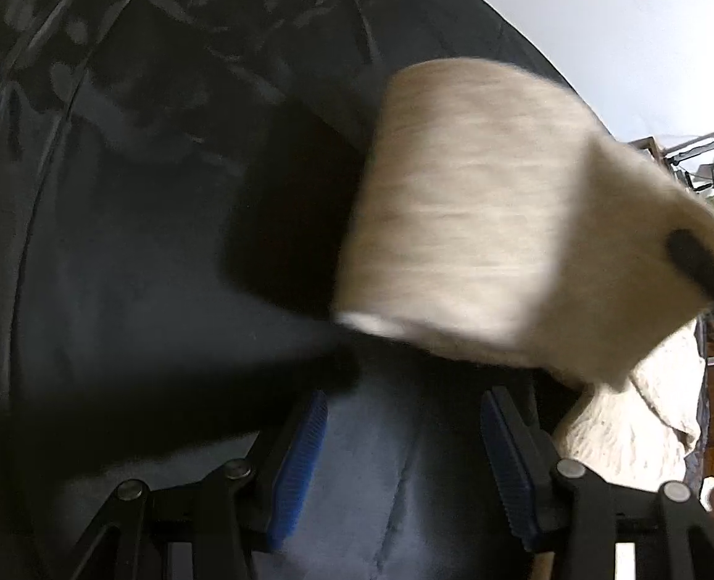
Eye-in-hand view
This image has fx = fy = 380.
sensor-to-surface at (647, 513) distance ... 0.055 m
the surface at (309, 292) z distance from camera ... 0.168 m
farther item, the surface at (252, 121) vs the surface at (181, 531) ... The surface at (252, 121)
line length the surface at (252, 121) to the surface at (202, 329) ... 0.102 m
